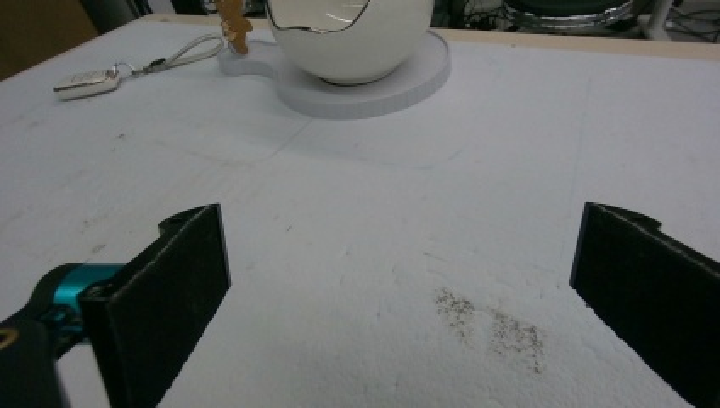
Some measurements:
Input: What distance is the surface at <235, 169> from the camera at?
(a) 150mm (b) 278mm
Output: b
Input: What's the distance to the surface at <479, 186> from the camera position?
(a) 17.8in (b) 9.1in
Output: b
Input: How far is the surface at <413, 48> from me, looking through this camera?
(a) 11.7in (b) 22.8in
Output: a
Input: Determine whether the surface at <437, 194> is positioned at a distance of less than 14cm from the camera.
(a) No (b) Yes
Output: a
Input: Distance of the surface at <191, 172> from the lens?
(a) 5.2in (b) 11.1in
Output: b
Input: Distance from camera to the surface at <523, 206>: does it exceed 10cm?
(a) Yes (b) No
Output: a
